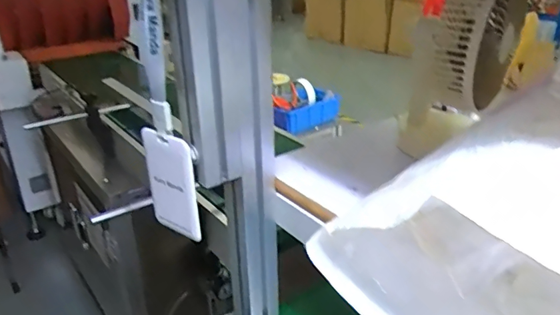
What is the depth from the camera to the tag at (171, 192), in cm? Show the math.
Edges: (142, 128), (199, 241)
Real size parallel to the image plane ≈ 12.7 cm
Apparent size = √((199 - 142)² + (241 - 128)²) = 127 px
Focal length ≈ 460 px
Depth = focal length · real size / apparent size = 460 · 12.7 / 127 = 46.0 cm
